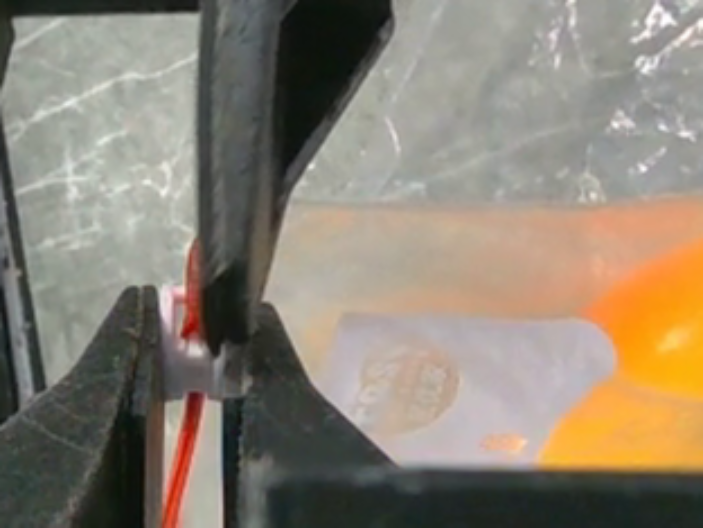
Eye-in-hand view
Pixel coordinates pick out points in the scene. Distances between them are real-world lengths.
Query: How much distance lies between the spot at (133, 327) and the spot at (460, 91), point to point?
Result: 42.2cm
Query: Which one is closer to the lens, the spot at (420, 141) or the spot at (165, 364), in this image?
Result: The spot at (165, 364)
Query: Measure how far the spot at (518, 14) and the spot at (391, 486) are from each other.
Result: 51.4cm
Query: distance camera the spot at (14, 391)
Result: 63.7cm
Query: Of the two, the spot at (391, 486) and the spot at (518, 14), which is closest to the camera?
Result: The spot at (391, 486)
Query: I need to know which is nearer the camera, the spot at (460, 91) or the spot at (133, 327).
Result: The spot at (133, 327)
